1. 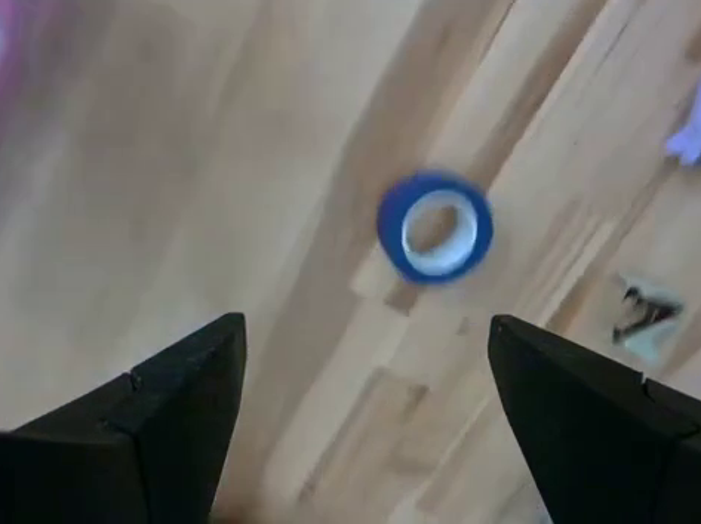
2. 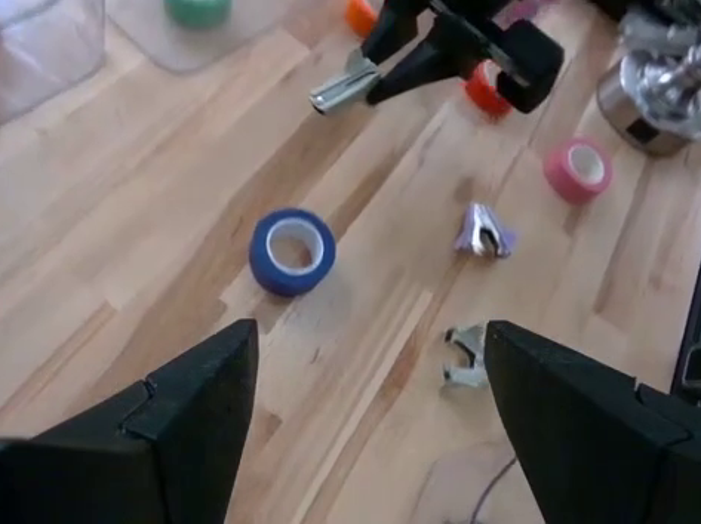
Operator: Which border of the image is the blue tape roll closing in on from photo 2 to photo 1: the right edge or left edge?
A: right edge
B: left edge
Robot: A: right edge
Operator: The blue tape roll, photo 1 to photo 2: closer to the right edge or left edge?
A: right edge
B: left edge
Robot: B: left edge
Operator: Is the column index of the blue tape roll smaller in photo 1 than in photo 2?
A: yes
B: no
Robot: B: no
